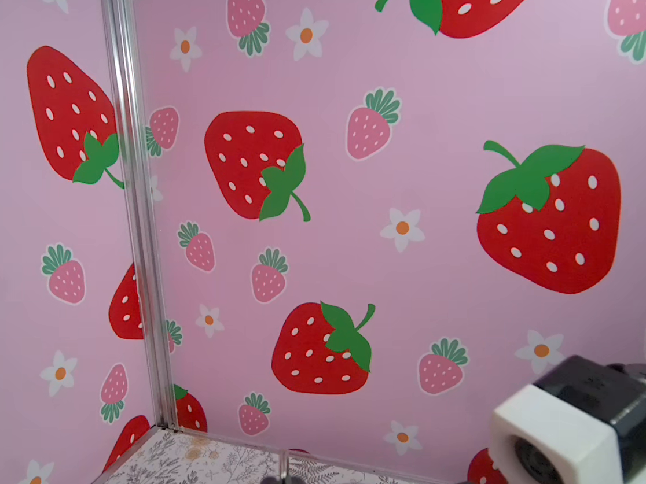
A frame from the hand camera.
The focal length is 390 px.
Query: Quick one: depth of the spot at pixel (10, 181) (m)? Digits only.
Result: 0.494
Query: Quick one: depth of the spot at pixel (105, 242) (m)? Digits only.
Result: 0.651
Query: Quick one: depth of the spot at pixel (495, 165) (m)? Digits only.
Result: 0.562
Query: Quick one: depth of the spot at pixel (598, 276) (m)? Digits only.
Result: 0.549
